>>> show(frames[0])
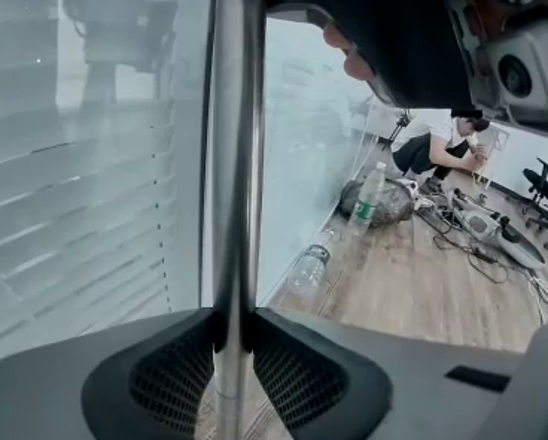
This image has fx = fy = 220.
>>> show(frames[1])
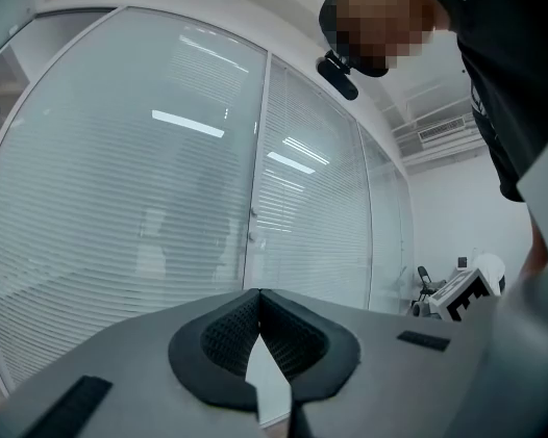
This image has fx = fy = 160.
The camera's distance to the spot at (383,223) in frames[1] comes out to 58.4 inches.
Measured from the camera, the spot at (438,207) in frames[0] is 54.5 inches away.
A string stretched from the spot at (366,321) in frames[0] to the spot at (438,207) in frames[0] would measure 45.3 inches.
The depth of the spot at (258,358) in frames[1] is 22.6 inches.
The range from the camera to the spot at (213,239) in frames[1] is 20.8 inches.
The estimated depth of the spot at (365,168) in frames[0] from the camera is 72.9 inches.
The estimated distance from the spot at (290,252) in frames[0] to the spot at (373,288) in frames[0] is 13.2 inches.
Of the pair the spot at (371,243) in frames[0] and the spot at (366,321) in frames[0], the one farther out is the spot at (371,243) in frames[0].
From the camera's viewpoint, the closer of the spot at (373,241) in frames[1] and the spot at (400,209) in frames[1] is the spot at (373,241) in frames[1].
